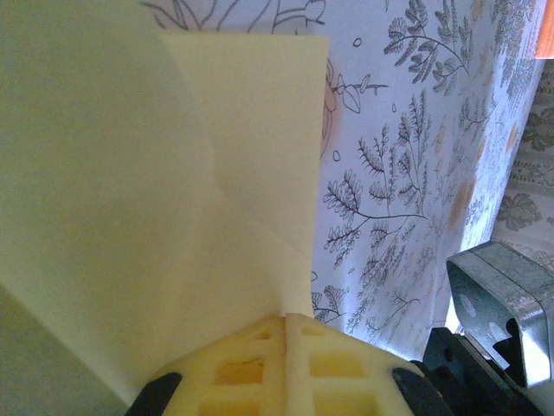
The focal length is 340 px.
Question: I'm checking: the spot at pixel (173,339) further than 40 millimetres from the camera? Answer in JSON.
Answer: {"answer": true}

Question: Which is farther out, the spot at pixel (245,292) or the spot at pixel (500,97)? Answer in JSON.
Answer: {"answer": "spot at pixel (500,97)"}

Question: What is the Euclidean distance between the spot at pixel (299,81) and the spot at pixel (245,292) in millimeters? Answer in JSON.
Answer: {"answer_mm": 49}

